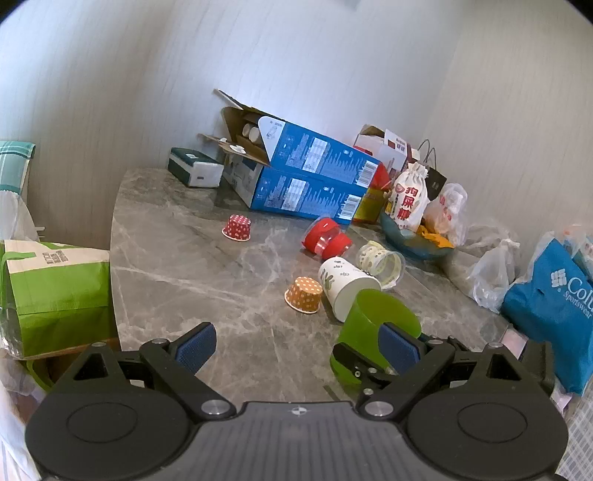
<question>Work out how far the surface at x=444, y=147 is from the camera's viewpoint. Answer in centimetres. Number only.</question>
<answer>103</answer>
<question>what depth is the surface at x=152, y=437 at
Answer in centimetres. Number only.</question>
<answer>4</answer>
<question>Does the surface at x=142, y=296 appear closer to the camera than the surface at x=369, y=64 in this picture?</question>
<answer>yes</answer>
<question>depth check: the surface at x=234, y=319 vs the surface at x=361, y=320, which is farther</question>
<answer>surface at x=234, y=319</answer>
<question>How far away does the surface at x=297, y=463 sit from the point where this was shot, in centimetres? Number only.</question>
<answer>4</answer>
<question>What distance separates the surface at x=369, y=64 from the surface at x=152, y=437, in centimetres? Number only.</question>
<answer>107</answer>
